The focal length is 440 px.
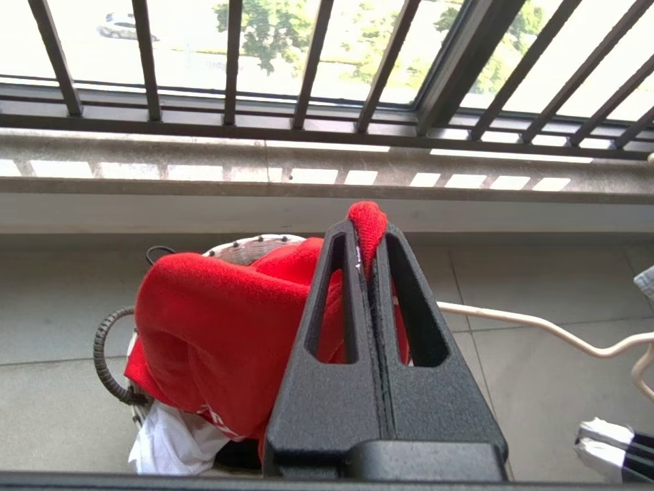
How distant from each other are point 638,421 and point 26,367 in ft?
4.50

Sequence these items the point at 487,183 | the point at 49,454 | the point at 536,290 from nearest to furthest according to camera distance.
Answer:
1. the point at 49,454
2. the point at 487,183
3. the point at 536,290

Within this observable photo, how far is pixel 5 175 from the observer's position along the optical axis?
715 mm

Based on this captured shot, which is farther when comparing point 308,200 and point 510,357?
point 510,357

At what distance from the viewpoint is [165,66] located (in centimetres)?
73.1

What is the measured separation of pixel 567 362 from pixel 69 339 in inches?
45.05

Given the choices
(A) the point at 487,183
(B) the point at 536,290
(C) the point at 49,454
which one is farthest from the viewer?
(B) the point at 536,290

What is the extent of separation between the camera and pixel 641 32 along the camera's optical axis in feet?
2.64

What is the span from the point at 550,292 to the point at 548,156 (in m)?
0.38

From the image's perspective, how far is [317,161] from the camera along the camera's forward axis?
0.88 m

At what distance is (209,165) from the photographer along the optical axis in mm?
816

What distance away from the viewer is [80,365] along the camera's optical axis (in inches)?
33.77

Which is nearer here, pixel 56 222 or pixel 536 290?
pixel 56 222

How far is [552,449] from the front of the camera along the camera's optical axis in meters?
0.99

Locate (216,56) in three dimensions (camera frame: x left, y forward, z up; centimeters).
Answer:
(18.4, 72.7, 31.0)

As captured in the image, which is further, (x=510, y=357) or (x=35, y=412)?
(x=510, y=357)

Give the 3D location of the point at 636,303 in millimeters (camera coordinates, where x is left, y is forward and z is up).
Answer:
(-859, 1231, -160)

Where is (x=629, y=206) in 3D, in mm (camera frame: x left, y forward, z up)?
(-753, 1107, 98)

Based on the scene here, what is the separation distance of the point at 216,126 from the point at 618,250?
1.20m

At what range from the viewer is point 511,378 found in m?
1.05

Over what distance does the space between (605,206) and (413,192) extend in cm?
53.8

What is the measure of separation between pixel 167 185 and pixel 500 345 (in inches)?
33.33

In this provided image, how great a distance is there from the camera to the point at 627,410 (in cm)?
107.5
